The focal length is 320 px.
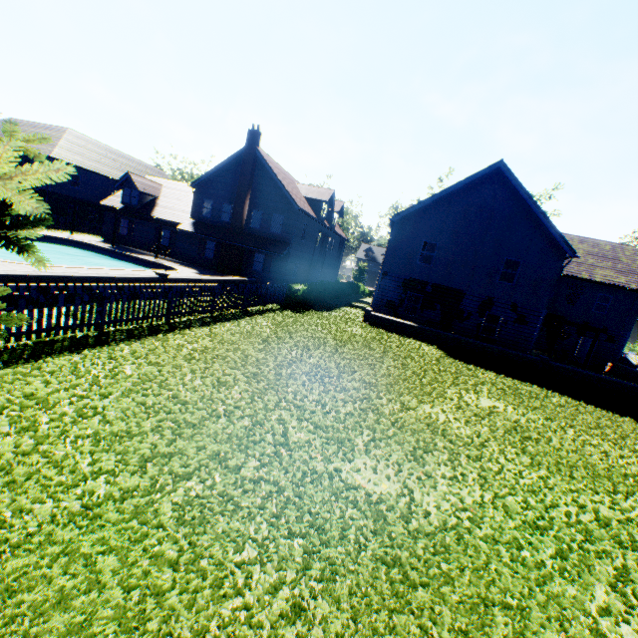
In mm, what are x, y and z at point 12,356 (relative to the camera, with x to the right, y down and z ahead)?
(-5867, 715, 6105)

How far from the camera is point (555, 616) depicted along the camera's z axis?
356cm

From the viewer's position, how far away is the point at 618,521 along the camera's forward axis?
5.68 m

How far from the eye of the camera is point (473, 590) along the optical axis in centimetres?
359

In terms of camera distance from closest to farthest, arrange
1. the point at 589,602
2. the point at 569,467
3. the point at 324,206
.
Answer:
the point at 589,602 → the point at 569,467 → the point at 324,206

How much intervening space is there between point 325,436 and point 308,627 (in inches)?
129

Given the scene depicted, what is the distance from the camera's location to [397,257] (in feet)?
70.4

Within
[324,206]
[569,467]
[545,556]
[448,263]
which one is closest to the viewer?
[545,556]

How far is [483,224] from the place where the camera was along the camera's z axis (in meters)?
19.8

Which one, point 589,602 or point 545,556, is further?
point 545,556

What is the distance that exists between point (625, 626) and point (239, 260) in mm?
27851

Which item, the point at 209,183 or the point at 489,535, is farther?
the point at 209,183

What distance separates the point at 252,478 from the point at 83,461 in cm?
217

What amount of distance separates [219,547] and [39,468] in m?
2.38

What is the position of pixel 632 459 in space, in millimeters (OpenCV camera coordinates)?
(8607, 3845, 8758)

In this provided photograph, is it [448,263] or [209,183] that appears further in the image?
[209,183]

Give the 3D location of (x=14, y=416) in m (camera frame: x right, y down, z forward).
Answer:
(-4.37, 1.39, 4.57)

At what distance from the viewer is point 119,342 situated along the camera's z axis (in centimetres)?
804

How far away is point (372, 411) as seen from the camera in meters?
7.66

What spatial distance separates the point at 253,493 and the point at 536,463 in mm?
6396

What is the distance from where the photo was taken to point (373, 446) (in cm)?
614

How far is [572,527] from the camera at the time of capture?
5230mm

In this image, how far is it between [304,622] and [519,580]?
9.18 feet
